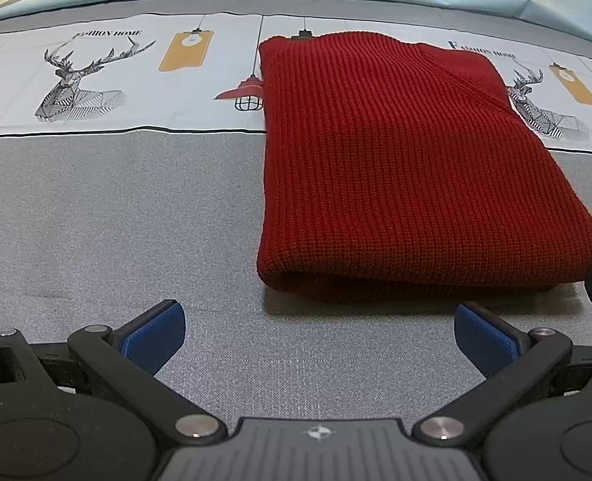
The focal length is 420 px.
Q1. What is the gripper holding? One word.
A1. Nothing

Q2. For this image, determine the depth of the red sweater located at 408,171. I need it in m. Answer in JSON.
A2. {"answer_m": 0.281}

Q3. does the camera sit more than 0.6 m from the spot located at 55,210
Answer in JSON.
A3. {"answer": false}

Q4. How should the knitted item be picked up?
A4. Pinch all its layers together at the folded edge and lift gently so it stays folded.

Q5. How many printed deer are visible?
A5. Two printed deer are visible, one of them partly covered.

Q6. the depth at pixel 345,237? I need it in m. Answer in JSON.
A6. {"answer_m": 0.257}

